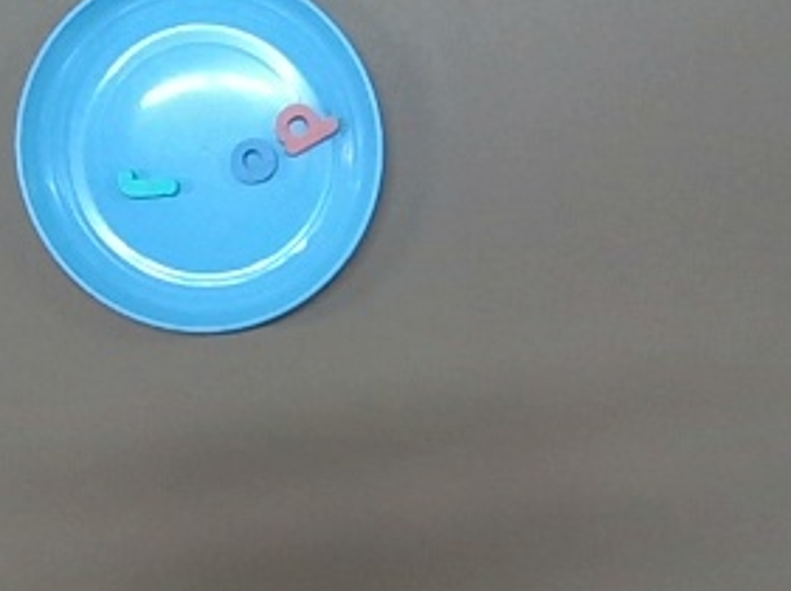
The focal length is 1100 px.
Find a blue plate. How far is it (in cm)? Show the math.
Pixel: (198, 111)
Endpoints: (18, 146), (381, 146)
Span in the image = 381 − 18 = 363 px
Real span ≈ 19.6 cm
Depth = focal length × real span ÷ span in the image = 1100 × 19.6 ÷ 363 = 59.4 cm
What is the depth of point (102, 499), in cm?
64.0
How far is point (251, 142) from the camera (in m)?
0.602
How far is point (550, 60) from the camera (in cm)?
60.4
